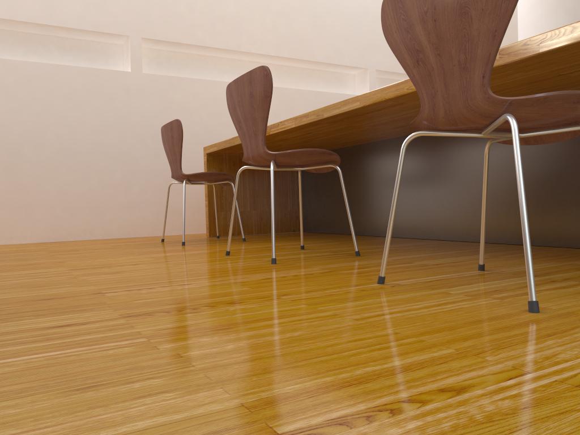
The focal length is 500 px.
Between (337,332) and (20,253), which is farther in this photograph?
(20,253)

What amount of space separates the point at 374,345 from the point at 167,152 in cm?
246

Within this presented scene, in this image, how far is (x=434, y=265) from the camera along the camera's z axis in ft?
5.05

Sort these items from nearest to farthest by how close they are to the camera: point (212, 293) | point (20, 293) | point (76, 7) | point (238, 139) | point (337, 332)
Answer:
point (337, 332)
point (212, 293)
point (20, 293)
point (238, 139)
point (76, 7)

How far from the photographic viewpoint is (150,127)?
373 centimetres

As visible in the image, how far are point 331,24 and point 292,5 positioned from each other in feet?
1.36

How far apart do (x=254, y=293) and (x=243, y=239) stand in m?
1.74

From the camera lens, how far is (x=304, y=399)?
513mm

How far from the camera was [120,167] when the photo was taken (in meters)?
3.63

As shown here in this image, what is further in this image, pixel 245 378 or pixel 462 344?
pixel 462 344

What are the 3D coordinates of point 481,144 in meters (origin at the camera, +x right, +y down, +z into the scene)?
(0.87, -0.34, 2.30)

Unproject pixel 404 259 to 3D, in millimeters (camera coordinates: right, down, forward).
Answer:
(397, 145, 1748)

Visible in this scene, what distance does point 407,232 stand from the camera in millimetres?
2737

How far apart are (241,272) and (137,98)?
2593mm

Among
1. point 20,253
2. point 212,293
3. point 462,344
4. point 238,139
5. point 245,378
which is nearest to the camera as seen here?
point 245,378

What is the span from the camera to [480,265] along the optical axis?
1.40 meters

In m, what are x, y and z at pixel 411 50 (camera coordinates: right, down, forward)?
(0.27, -0.38, 1.13)

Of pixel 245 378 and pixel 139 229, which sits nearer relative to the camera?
pixel 245 378

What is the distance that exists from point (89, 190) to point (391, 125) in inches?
87.8

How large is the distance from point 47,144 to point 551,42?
10.3 feet

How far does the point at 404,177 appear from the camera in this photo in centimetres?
274

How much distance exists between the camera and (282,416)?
1.55ft

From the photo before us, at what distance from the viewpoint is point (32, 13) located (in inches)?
132
